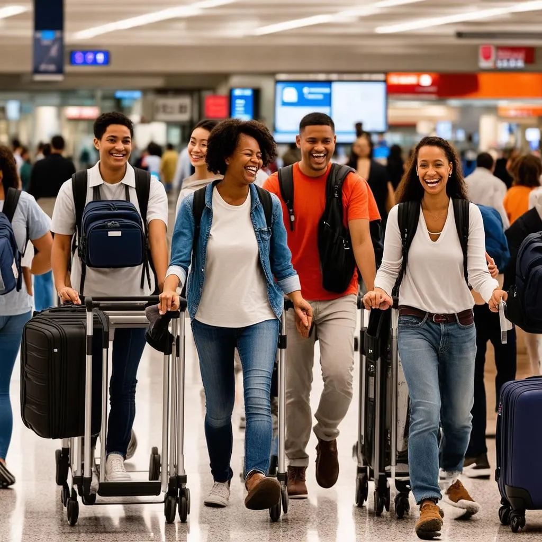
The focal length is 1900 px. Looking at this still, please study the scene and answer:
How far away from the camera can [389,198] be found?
21.7 m

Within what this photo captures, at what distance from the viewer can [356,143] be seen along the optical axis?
21.7 m

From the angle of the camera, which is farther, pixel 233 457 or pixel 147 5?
pixel 147 5

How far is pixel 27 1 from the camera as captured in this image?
30882 mm

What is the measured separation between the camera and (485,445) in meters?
10.4

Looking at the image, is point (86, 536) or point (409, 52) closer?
point (86, 536)

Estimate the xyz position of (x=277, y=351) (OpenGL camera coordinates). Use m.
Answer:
(0.03, -0.37, -8.71)

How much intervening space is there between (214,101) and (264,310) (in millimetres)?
33684

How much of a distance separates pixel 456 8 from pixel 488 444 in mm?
20421

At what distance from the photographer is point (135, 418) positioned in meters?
12.4

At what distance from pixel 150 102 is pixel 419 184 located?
3897 centimetres

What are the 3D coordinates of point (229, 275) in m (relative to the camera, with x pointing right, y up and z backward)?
(-0.18, -0.02, -8.15)

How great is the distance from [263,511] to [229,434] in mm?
562

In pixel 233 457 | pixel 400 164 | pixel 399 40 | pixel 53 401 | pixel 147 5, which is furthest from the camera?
pixel 399 40

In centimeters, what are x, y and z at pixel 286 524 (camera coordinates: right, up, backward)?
(7, -115, -861)

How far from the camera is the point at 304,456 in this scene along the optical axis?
368 inches

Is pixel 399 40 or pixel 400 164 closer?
pixel 400 164

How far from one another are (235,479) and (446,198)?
228 cm

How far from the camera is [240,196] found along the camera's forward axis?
329 inches

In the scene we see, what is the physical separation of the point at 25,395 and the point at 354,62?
107 ft

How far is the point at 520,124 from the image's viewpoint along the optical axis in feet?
251

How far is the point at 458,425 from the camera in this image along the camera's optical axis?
837 centimetres

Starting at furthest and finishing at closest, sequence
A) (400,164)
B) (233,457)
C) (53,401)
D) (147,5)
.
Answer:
(147,5), (400,164), (233,457), (53,401)
